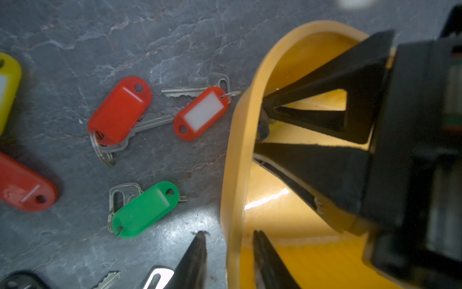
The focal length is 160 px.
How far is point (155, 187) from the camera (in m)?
0.119
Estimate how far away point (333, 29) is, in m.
0.081
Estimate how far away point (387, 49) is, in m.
0.067
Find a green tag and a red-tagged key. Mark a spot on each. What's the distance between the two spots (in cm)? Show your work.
Green tag: at (156, 202), depth ≈ 11.9 cm
Red-tagged key: at (113, 121), depth ≈ 10.8 cm
Difference across the image ≈ 5.9 cm
Depth difference = 11.9 - 10.8 = 1.1 cm
Total distance = √(difference across the image² + depth difference²) = √(5.9² + 1.1²) = 6.0 cm
